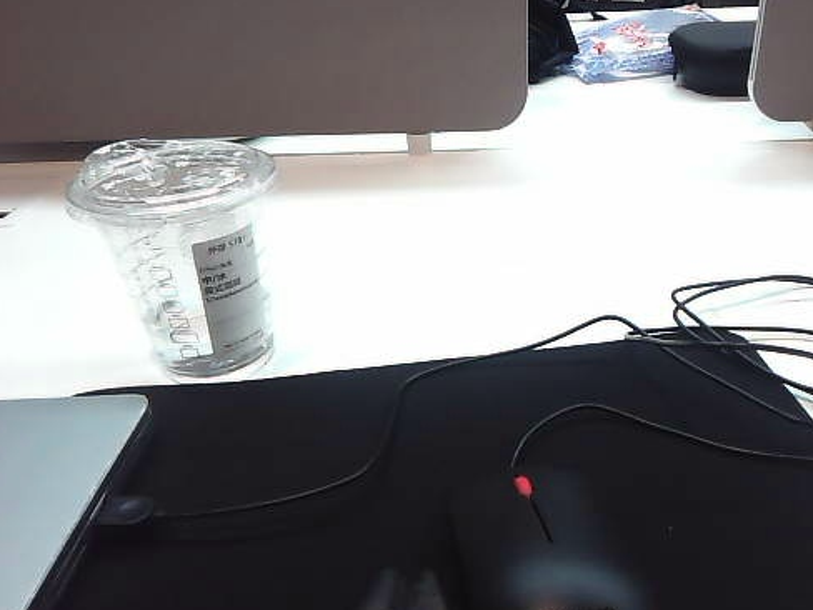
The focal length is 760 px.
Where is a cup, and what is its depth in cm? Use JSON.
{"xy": [170, 204], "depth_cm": 34.0}
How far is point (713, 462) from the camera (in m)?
0.324
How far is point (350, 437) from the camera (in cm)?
34.5
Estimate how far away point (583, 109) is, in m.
0.801
